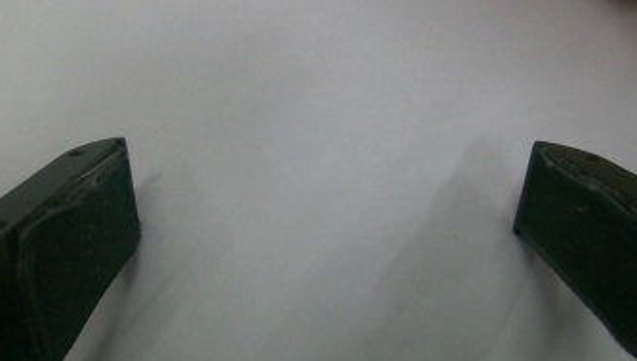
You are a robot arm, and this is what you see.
Please compare point (x=397, y=73) and point (x=271, y=327) and say which is nearer to the camera.
Point (x=271, y=327), it seems.
Tell me the distance between the pale sheet @ (x=306, y=83) and point (x=273, y=186).
approx 32 millimeters
What distance is point (x=472, y=167) from the camera at?
It's roughly 109 millimeters from the lens.
Between point (x=235, y=274) and the pale sheet @ (x=306, y=83), which is at greater depth?
The pale sheet @ (x=306, y=83), I'd say.
What is the true 3D distance from point (x=447, y=340) to point (x=271, y=327)?
Just about 38 millimeters.
Give me the range from the camera to point (x=447, y=340).
92 millimeters or so.
